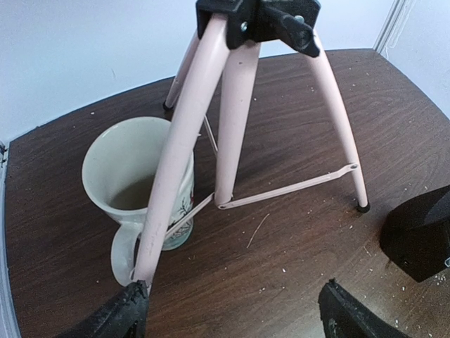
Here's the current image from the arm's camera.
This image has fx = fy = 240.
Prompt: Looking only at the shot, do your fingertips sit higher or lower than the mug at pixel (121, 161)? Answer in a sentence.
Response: The fingertips are lower in the shot.

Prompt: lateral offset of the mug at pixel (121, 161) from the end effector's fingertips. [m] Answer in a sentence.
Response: Centering the tool tip on the mug at pixel (121, 161) calls for a sideways translation of 0.111 meters left.

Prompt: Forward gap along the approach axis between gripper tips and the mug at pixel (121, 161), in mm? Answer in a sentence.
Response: Moving straight along its axis, the tool tip reaches the level of the mug at pixel (121, 161) after 135 millimeters.

